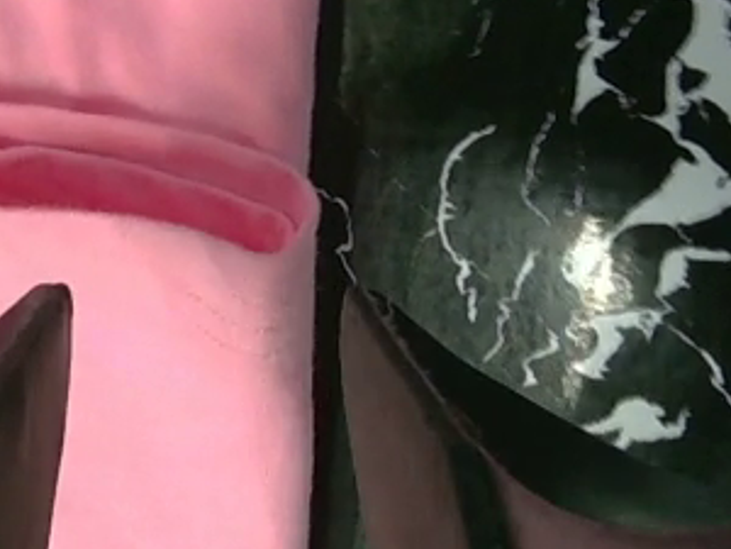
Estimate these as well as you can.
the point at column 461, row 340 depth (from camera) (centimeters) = 19.9
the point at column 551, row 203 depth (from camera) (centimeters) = 18.1
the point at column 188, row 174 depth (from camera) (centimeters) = 17.9
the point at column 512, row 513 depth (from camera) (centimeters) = 7.2
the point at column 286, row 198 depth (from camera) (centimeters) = 17.6
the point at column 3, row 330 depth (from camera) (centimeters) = 12.0
